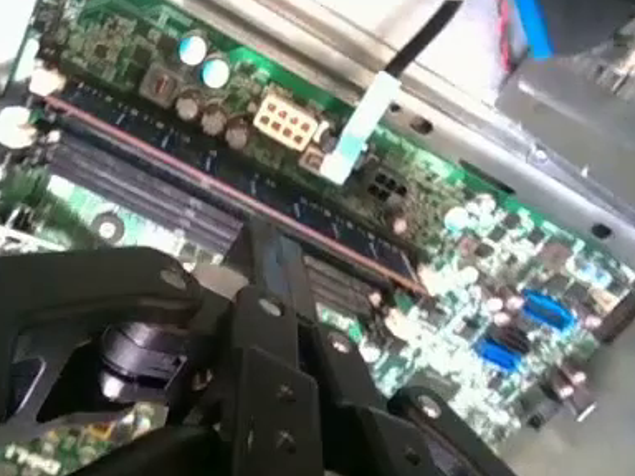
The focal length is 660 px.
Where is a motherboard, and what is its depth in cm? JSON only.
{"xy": [156, 134], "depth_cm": 20.2}
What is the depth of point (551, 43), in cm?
16.6
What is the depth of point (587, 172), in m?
0.166
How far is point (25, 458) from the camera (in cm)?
29.3
